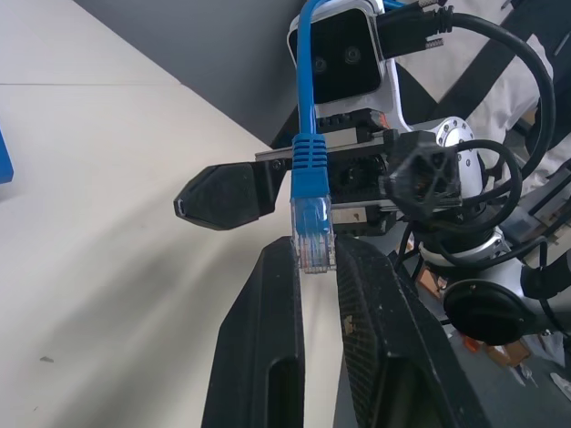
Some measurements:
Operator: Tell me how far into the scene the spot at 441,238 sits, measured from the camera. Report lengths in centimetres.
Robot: 29.7 centimetres
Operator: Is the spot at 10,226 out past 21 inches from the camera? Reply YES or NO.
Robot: NO
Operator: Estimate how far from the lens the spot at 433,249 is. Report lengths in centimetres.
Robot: 30.2 centimetres
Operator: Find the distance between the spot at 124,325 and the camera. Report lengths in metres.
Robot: 0.216 metres
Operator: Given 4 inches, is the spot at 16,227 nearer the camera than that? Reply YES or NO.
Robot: NO
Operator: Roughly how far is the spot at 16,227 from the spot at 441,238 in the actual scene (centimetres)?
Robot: 30.8 centimetres
